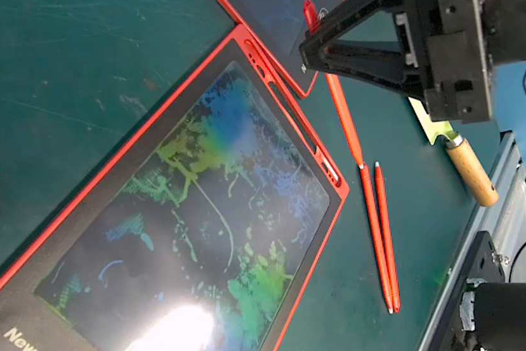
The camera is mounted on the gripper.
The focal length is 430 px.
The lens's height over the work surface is nineteen centimetres.
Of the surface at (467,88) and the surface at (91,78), the surface at (467,88) is higher.
